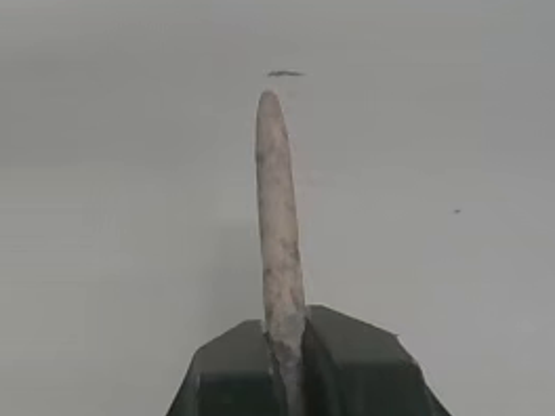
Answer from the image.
<question>Is the spot at pixel [270, 385] further away from the camera than the spot at pixel [284, 72]?</question>
<answer>No</answer>
<question>Length of the straight line joining the spot at pixel [122, 223] and the spot at pixel [141, 303], in centimetres? Number only.</question>
<answer>1.6</answer>
<question>From this vantage point, how far off is the spot at pixel [190, 398], in centimetres? Number only.</question>
<answer>7.5</answer>
<question>If you measured straight from the spot at pixel [125, 261] to the spot at pixel [307, 362] with a ruler, what would you get, in centimetres? Number only.</question>
<answer>5.2</answer>
<question>So how far away from us is the spot at pixel [125, 261] in this picture, in centimetres? Number only.</question>
<answer>12.9</answer>
